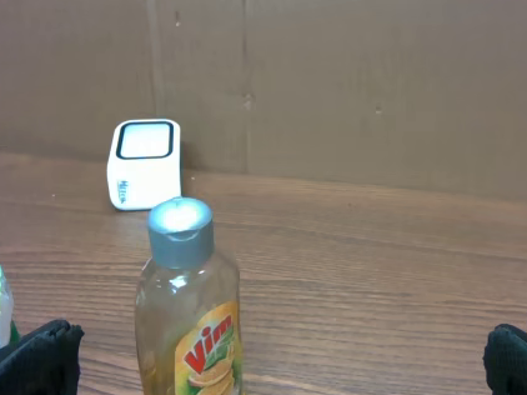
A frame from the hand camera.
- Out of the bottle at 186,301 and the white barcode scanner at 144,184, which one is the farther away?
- the white barcode scanner
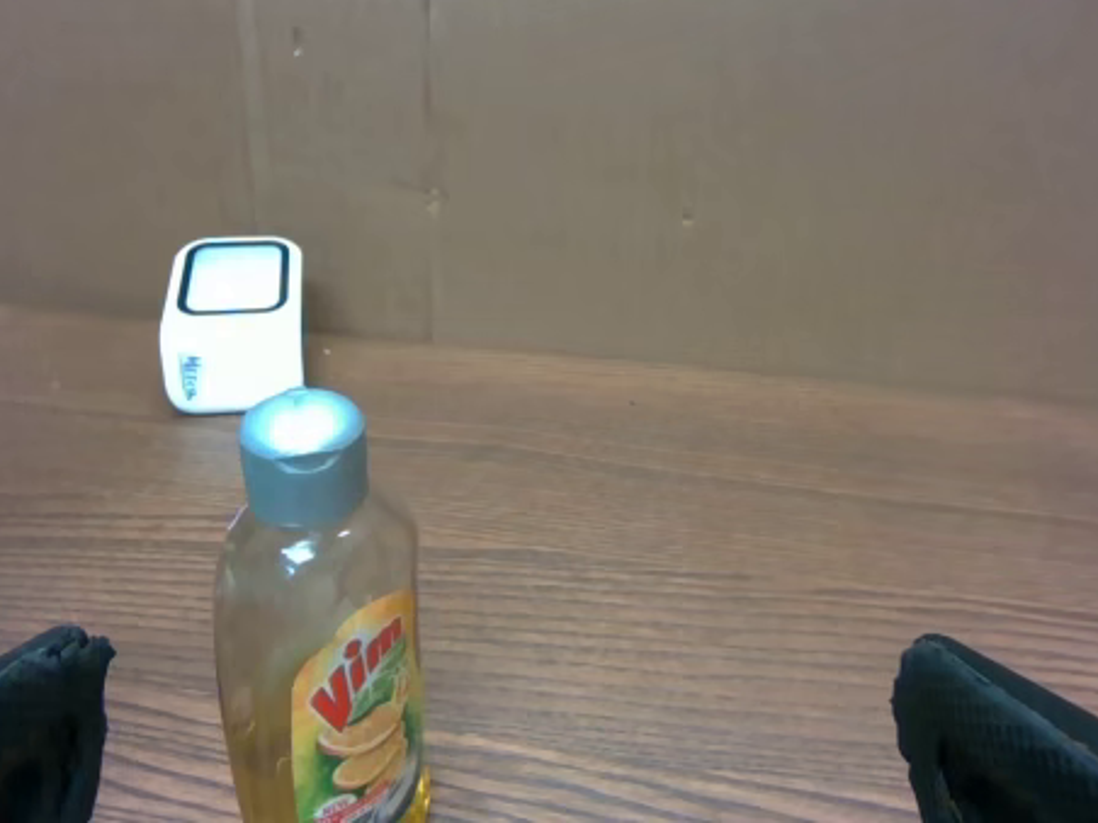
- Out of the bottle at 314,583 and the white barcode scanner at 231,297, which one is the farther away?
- the white barcode scanner
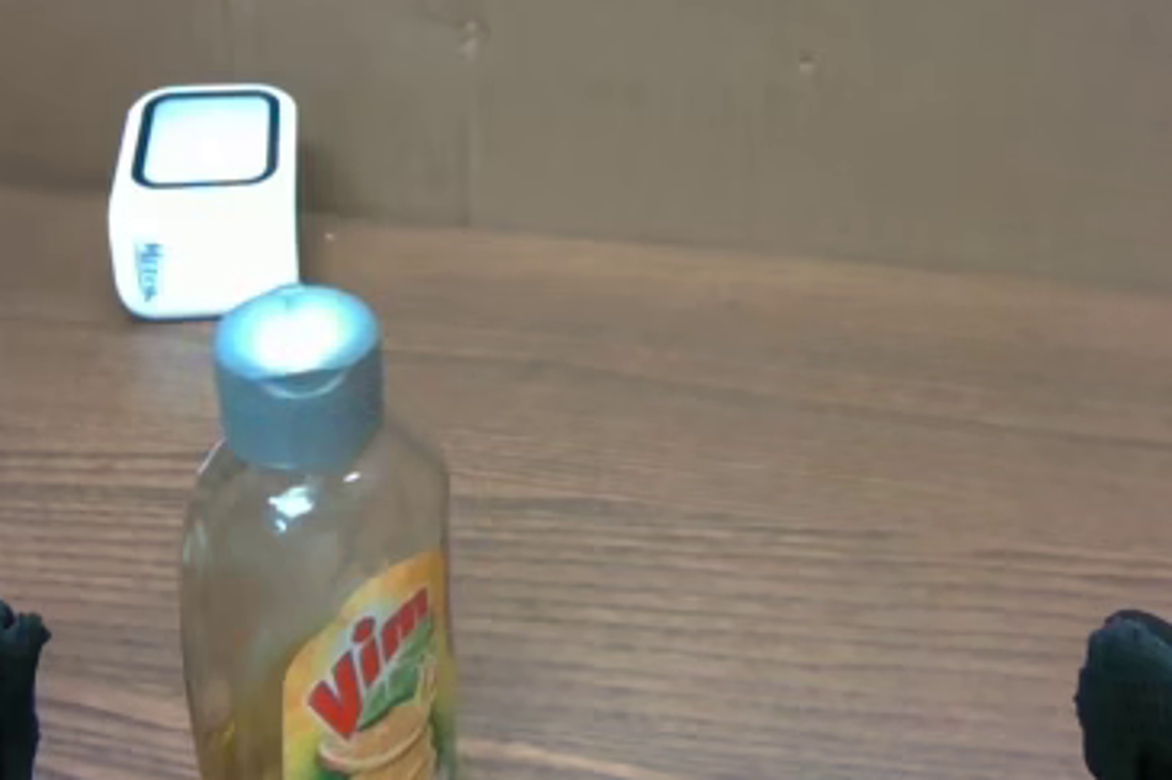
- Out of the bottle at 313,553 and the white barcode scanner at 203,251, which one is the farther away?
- the white barcode scanner
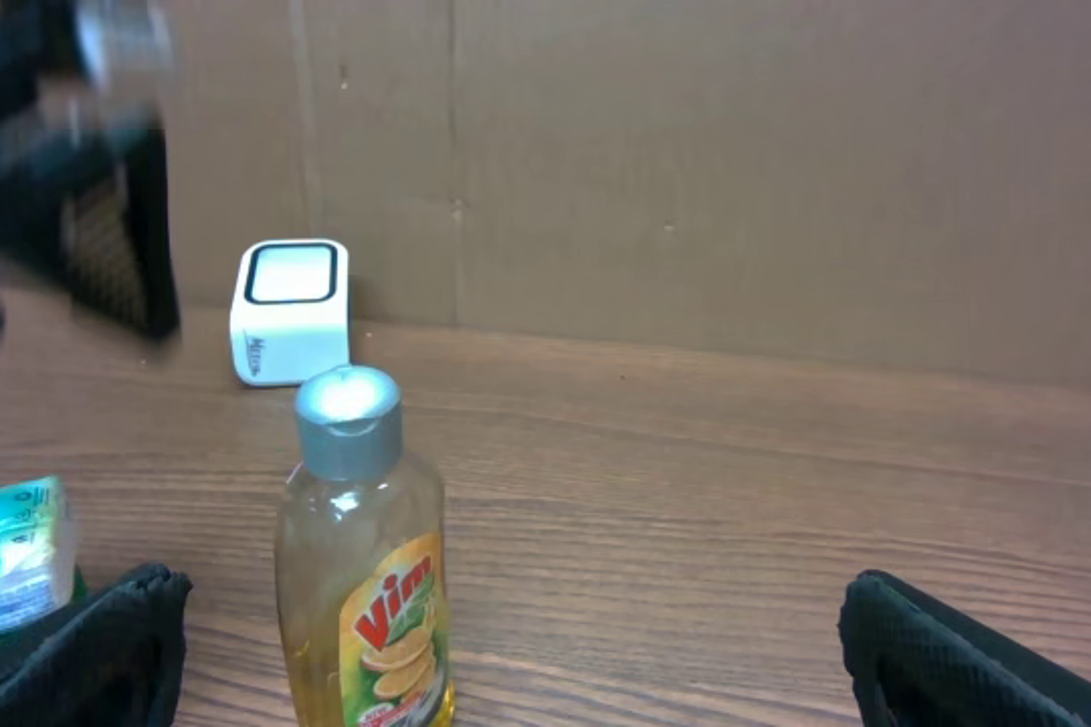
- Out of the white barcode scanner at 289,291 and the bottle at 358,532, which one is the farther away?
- the white barcode scanner
